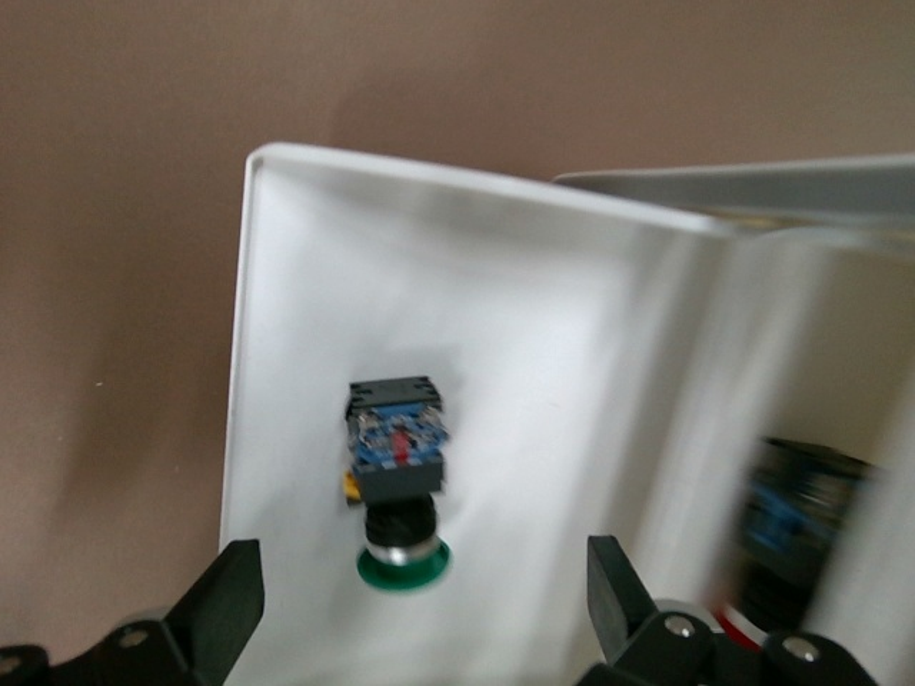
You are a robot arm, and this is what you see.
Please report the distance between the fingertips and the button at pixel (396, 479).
3.2 in
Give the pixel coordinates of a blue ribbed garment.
This photo doesn't show any blue ribbed garment.
